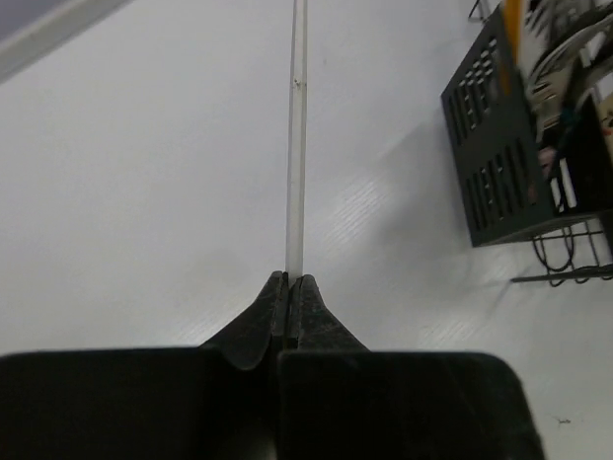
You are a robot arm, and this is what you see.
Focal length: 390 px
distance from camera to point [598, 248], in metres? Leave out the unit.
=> 0.40
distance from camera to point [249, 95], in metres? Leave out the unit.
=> 0.41
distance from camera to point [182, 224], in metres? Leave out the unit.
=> 0.38
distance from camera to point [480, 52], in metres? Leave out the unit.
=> 0.29
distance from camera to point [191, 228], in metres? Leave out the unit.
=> 0.38
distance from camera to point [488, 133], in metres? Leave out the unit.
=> 0.30
